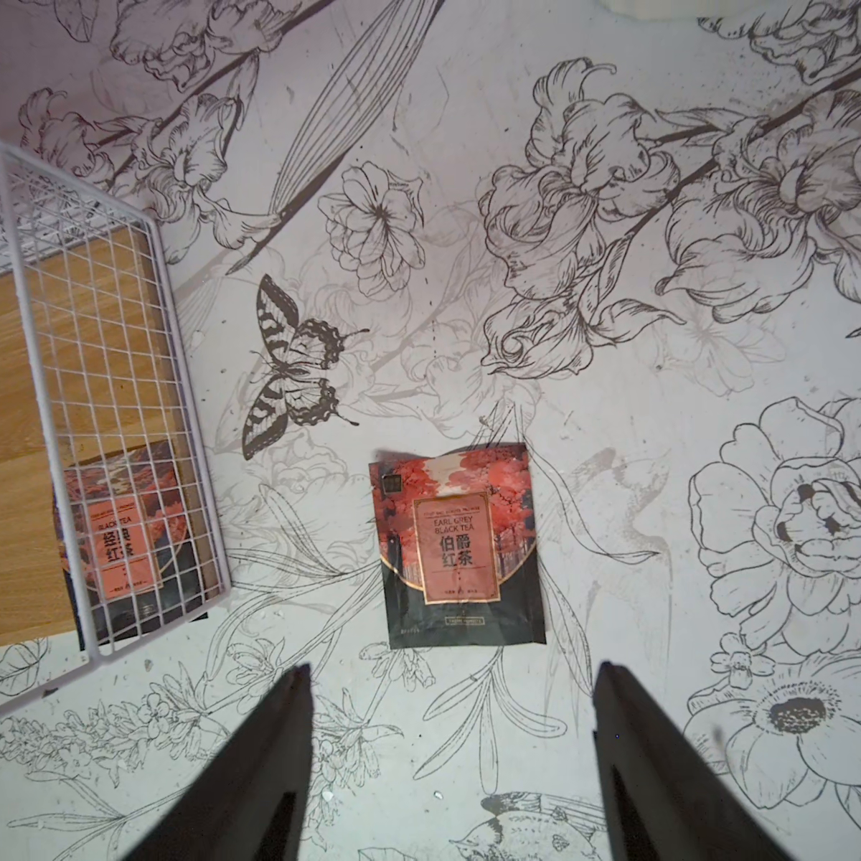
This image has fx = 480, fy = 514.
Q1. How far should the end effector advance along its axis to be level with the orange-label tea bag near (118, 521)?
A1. 141 mm

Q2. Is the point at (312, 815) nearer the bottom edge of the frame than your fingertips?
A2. yes

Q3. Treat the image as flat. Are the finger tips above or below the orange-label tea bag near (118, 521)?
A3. below

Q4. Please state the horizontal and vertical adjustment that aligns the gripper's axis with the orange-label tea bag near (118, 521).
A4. 178 mm left, 69 mm down

